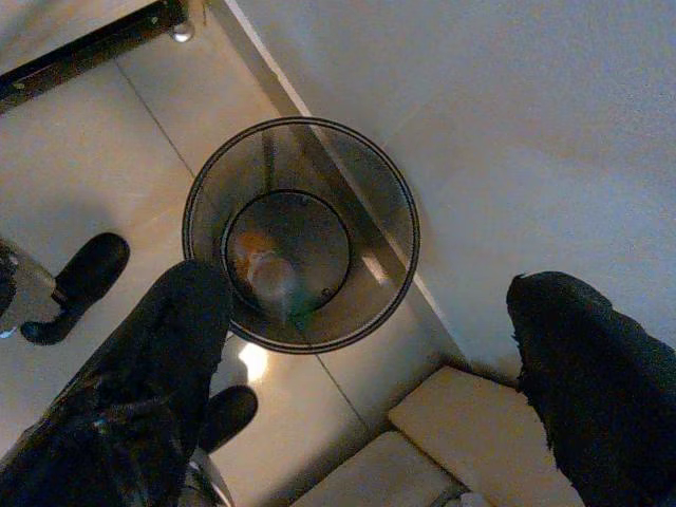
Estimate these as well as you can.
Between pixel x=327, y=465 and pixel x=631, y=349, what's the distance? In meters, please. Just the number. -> 0.665
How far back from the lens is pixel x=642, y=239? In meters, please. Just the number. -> 0.289
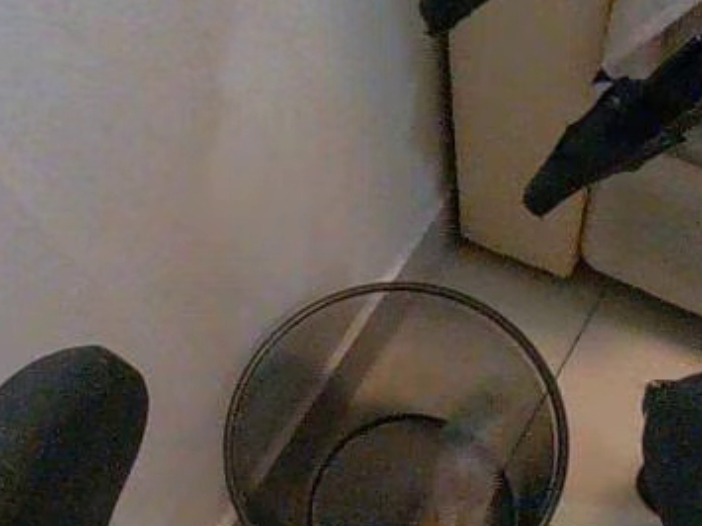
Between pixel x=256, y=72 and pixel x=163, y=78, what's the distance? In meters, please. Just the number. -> 0.082
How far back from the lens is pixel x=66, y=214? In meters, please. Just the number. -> 0.404
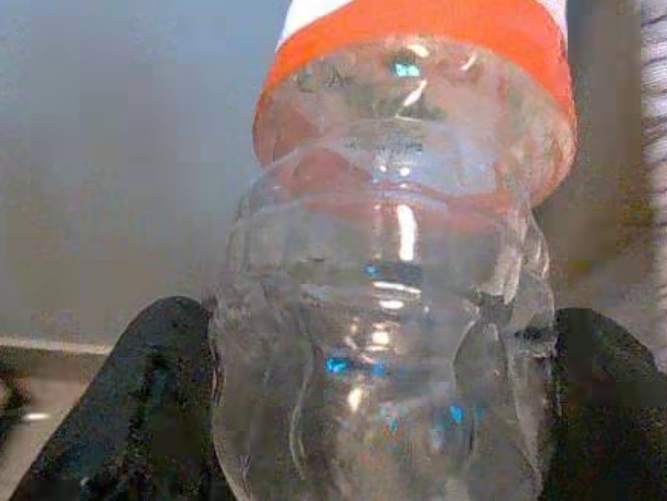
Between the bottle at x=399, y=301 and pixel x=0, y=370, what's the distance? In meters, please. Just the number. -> 0.901
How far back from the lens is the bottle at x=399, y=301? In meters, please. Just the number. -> 0.076
